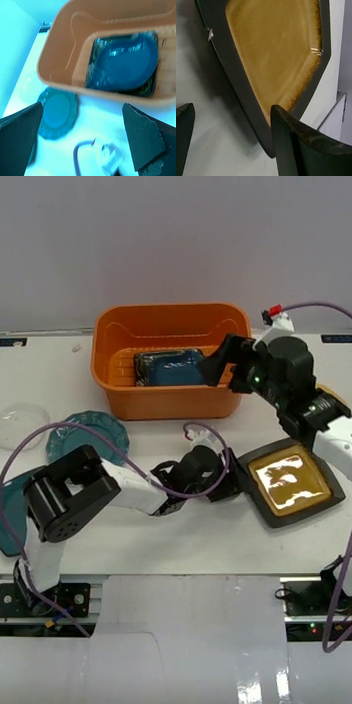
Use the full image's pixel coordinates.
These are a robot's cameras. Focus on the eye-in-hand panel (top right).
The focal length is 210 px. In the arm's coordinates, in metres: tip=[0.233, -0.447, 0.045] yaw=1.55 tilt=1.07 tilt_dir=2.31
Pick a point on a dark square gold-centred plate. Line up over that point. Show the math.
Dark square gold-centred plate: pixel (276, 37)
Spot straight below the gripper: (206, 102)
Offset right in the picture ≈ 0.094 m
Offset up in the picture ≈ 0.051 m
Picture right, in the arm's axes = (cos(yaw), sin(yaw)) = (cos(1.55), sin(1.55)) = (0.021, 1.000)
Picture up, in the arm's axes = (-sin(yaw), cos(yaw)) = (-1.000, 0.021)
Move = offset right × picture right + offset up × picture up = 0.094 × (0.021, 1.000) + 0.051 × (-1.000, 0.021) = (-0.049, 0.095) m
Target = tip + move = (0.233, -0.447) + (-0.049, 0.095) = (0.184, -0.352) m
Length of the move = √((-0.049)² + 0.095²) = 0.107 m
Lined up before moving (within 0.02 m)? 0.107 ≥ 0.02, so no
